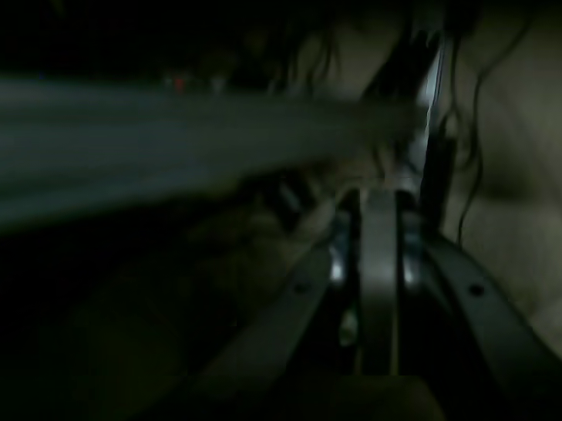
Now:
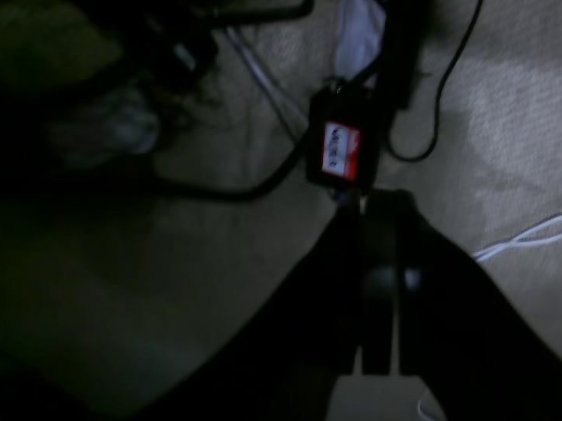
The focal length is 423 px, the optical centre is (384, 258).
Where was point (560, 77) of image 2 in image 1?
[539, 211]
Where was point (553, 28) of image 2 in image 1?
[530, 183]
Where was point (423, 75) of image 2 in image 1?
[451, 213]
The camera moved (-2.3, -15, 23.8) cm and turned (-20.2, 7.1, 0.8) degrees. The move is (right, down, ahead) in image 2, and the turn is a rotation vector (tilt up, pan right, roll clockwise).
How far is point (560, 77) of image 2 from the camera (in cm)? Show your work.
Same point in image 1: (539, 211)
Lens distortion: small
Corrected for the turn = (539, 211) rotated by (20.2, -7.1, -0.8) degrees = (493, 50)
Shift in x = 493 - 560 = -67 px
Pixels from centre = 493 - 384 = 109 px
Depth = (focal length × move right - pixels from centre × move ahead) / shift = (423 × (-2.3) - 109 × 23.8) / (-67) = (-972.9 - 2594.2) / (-67) = -3567.1 / (-67) = 53.2 cm
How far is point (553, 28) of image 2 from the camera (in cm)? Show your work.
Same point in image 1: (530, 183)
Lens distortion: small
Corrected for the turn = (530, 183) rotated by (20.2, -7.1, -0.8) degrees = (486, 15)
Shift in x = 486 - 553 = -67 px
Pixels from centre = 486 - 384 = 102 px
Depth = (focal length × move right - pixels from centre × move ahead) / shift = (423 × (-2.3) - 102 × 23.8) / (-67) = (-972.9 - 2427.6) / (-67) = -3400.5 / (-67) = 50.8 cm
